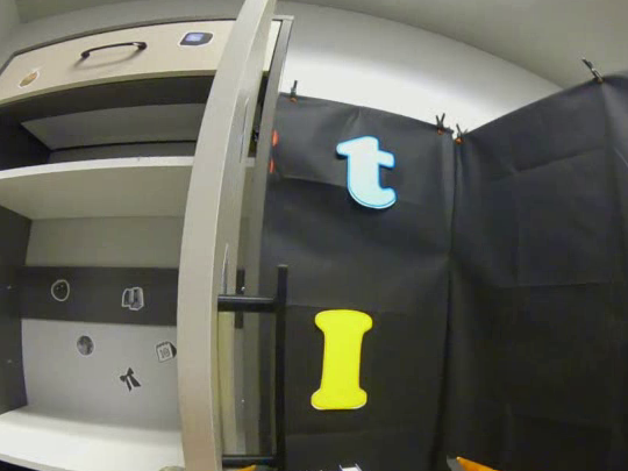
**Looking at this photo, what's the depth of pixel (444, 263)?**
Estimated at 44.3 inches.

**Has pixel (590, 366) got more than 40 inches of space between it and the camera?**
no

**What's the depth of pixel (157, 364) in this frame?**
I'd estimate 23.3 inches.

